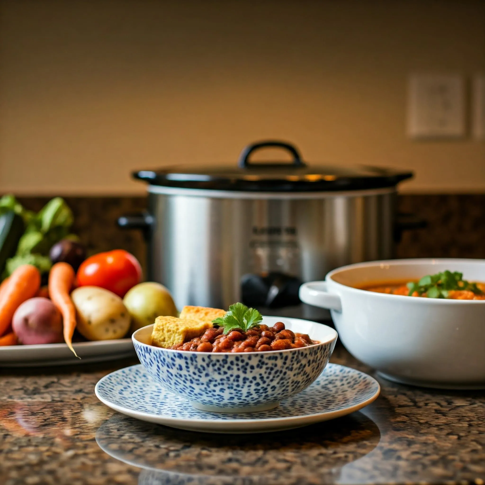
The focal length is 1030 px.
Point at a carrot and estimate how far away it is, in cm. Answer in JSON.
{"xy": [63, 297], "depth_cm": 106.8}
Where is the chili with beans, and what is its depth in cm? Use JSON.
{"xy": [248, 340], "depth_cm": 85.8}
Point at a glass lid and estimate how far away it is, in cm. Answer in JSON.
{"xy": [274, 175], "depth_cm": 117.4}
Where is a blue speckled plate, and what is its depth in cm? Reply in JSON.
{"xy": [286, 416], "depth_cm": 86.6}
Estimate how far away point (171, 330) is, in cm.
89.2
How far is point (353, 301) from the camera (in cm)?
96.3
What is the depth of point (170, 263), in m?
1.232
